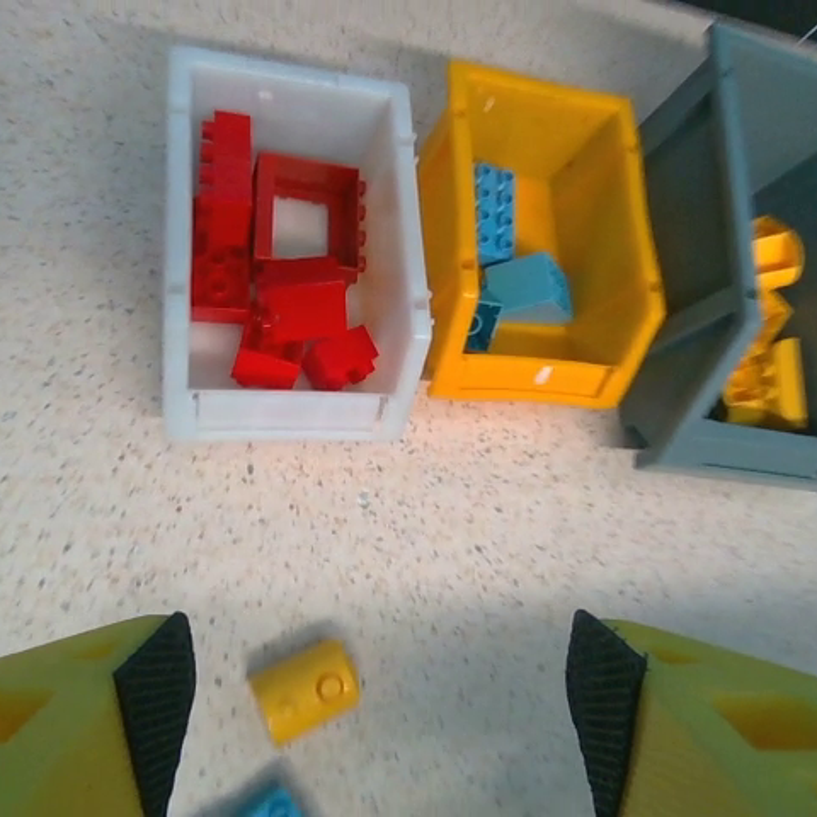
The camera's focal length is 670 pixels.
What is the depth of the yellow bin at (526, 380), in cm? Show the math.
Real size: about 18.2 cm
Edge pixels: (536, 80), (548, 402)
Size in pixels = sqrt((548 - 536)^2 + (402 - 80)^2) = 322 px
Distance from the camera = focal length * real size / size in pixels = 670 * 18.2 / 322 = 37.9 cm
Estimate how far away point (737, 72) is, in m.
0.399
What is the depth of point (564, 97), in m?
0.378
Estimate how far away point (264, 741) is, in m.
0.319
